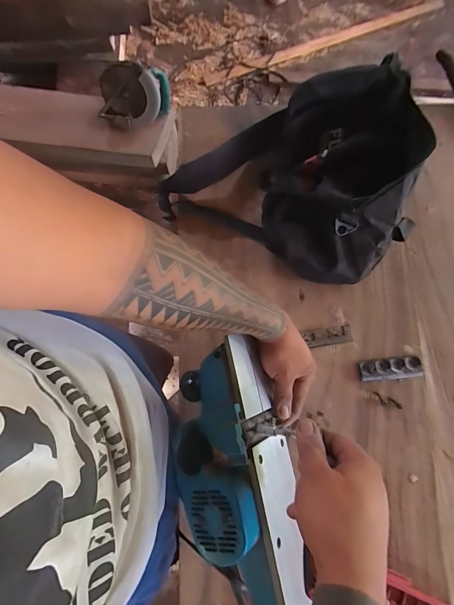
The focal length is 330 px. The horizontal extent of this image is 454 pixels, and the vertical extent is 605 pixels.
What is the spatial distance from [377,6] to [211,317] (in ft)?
7.109

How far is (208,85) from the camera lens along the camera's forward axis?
144.7cm

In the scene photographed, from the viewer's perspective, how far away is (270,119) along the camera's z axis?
59.2 centimetres

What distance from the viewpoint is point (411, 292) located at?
581 mm

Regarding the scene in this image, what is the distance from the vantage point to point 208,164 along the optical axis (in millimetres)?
583

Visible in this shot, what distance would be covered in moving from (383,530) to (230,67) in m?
1.755

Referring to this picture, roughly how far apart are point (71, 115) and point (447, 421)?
1339 mm

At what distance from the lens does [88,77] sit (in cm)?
134.5

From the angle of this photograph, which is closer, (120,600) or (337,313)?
(120,600)

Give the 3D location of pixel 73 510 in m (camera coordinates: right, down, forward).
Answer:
(-0.100, 0.135, 0.211)

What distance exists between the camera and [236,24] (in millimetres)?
1551

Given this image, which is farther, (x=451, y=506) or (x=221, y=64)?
(x=221, y=64)

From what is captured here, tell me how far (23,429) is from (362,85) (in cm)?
65.1

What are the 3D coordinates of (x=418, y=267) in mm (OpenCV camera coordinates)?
(347, -63, 590)

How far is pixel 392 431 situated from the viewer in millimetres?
521

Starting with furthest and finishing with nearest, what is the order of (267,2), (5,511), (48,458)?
(267,2) > (48,458) > (5,511)

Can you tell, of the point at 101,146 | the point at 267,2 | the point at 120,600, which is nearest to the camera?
the point at 120,600

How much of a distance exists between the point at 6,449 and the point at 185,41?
1.818 m

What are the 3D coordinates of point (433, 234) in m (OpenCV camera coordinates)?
(0.379, -0.125, 0.598)

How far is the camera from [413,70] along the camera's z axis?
1568mm

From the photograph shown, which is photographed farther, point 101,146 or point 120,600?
point 101,146

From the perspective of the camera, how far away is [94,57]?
1309mm

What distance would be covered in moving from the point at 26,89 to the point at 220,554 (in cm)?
144.5
